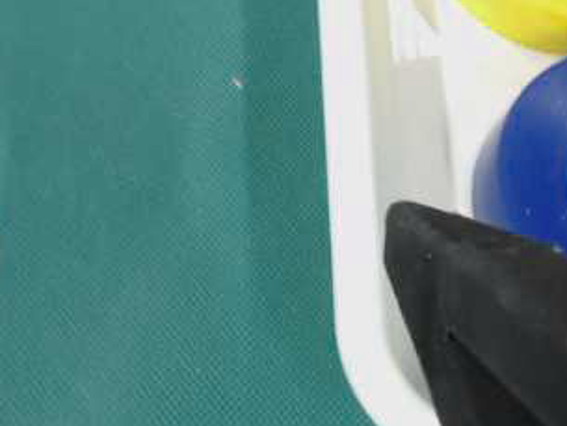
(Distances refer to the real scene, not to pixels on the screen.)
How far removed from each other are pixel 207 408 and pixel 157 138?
69 mm

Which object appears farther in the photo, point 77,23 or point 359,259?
point 77,23

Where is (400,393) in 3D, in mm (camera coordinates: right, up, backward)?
(23, -36, -242)

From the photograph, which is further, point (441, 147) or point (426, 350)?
point (441, 147)

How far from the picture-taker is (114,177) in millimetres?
294

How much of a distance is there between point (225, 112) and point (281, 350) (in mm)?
63

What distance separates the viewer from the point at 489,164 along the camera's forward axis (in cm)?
29.7

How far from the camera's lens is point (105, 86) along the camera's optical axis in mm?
304

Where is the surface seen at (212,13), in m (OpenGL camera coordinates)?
(-0.019, 0.052, -0.317)

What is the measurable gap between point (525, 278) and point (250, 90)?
0.653ft

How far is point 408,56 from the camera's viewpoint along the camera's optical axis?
1.051 feet

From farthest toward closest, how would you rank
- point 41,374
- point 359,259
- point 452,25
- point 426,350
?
point 452,25, point 41,374, point 359,259, point 426,350

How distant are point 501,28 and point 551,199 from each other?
58 mm

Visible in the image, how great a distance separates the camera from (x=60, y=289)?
281 mm

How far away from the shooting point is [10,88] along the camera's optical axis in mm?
299

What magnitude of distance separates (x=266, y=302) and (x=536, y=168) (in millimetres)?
72

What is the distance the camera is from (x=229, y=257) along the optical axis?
0.957 feet

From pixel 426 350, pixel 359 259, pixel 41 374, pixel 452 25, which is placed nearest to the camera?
pixel 426 350

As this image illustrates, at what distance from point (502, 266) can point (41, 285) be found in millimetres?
178

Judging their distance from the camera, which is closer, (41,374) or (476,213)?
(41,374)

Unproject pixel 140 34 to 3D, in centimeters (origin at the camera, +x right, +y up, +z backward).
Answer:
(-3.7, 4.6, -31.1)

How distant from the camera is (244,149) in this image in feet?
0.99

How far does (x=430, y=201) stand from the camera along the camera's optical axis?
0.30m
